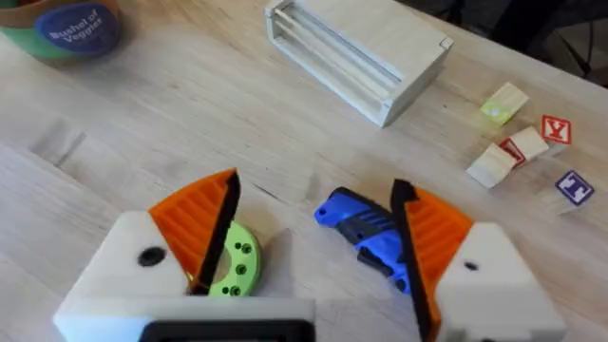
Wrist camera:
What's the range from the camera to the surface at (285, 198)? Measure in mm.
360mm.
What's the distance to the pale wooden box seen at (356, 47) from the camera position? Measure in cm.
37.6cm.
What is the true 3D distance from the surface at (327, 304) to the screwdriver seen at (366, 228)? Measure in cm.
8.0cm.
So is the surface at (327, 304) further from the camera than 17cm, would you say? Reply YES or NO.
YES.
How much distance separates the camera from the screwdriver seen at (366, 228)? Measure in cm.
31.3cm.
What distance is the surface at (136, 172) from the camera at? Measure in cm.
37.0cm.
